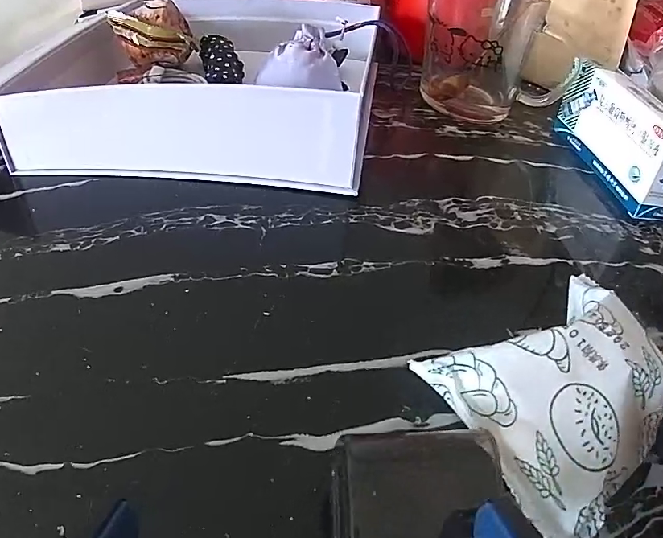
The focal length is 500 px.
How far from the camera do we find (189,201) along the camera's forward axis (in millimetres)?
260

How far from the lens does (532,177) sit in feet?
1.03

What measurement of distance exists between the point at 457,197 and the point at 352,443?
19.2 centimetres

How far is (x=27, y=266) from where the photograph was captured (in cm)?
21.8

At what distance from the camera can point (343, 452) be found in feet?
0.42

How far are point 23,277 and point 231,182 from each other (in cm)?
12.4

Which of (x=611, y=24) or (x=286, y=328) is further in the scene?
(x=611, y=24)

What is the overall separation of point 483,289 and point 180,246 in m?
0.15

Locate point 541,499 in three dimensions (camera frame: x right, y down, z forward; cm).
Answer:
(6.3, 6.5, 12.5)

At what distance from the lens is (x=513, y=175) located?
0.31 m

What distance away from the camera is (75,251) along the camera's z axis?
0.23 m

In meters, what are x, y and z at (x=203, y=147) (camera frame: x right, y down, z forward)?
(-0.068, -0.068, 0.260)

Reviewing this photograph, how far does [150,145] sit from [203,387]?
154mm

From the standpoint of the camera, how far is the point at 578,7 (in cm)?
36.8

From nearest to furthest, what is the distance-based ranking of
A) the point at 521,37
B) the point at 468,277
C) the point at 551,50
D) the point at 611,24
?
1. the point at 468,277
2. the point at 521,37
3. the point at 611,24
4. the point at 551,50

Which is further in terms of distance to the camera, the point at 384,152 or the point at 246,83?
the point at 246,83

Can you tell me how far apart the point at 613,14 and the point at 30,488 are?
52.3 cm

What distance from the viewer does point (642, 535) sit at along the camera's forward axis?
14.2cm

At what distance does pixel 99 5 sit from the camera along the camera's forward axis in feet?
1.58

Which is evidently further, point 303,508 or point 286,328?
point 286,328

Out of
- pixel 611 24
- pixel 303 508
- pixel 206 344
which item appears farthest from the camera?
pixel 611 24

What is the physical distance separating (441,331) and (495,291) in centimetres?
4.2

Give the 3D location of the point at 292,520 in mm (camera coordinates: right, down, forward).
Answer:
(-12, 79, 142)
